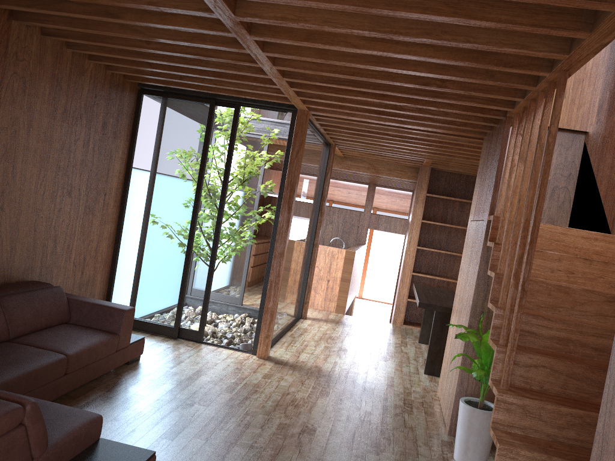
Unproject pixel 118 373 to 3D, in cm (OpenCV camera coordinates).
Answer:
(-145, 103, 391)

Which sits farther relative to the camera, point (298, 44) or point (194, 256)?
point (194, 256)

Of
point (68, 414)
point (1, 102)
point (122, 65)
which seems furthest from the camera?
point (122, 65)

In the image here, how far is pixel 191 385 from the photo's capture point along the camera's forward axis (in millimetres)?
3930

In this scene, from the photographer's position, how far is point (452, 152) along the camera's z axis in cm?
591

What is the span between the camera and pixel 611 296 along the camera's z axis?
3.06 metres

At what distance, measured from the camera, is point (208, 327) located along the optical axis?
607cm

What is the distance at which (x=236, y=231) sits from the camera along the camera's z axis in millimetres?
6030

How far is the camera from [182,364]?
436cm

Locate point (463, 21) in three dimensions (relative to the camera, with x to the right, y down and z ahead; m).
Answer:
(0.61, -0.87, 2.19)

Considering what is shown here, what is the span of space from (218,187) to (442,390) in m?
2.69

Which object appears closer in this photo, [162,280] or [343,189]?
[162,280]

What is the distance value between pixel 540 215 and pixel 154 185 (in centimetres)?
361

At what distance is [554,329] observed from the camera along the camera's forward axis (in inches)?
115

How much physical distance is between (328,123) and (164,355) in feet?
8.77

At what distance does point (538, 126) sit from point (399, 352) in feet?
11.9

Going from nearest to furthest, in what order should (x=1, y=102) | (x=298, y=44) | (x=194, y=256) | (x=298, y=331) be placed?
(x=298, y=44) → (x=1, y=102) → (x=194, y=256) → (x=298, y=331)

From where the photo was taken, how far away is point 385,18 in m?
2.49

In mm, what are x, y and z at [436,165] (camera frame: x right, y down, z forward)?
(1676, -944, 7431)

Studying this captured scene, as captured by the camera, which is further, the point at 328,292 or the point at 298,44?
the point at 328,292

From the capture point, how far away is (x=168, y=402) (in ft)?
11.6

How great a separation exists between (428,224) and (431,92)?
4.49 metres

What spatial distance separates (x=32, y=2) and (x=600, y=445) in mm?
3462
